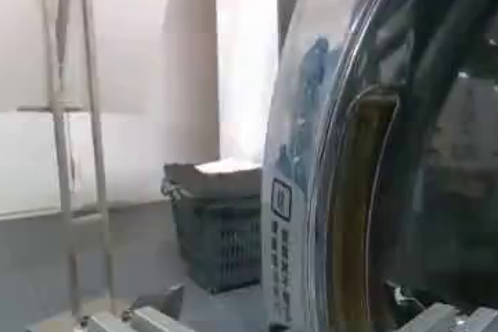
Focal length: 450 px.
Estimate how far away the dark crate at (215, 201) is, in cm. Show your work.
Actual span ≈ 43.2 cm
Edges: (210, 175), (212, 293)
Apparent span = √((212 - 210)² + (293 - 175)²) = 118 px
Depth = focal length · actual span / apparent span = 450 · 43.2 / 118 = 164.7 cm
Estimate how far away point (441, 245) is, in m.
0.268
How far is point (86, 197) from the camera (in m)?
2.959
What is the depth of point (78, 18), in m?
1.266
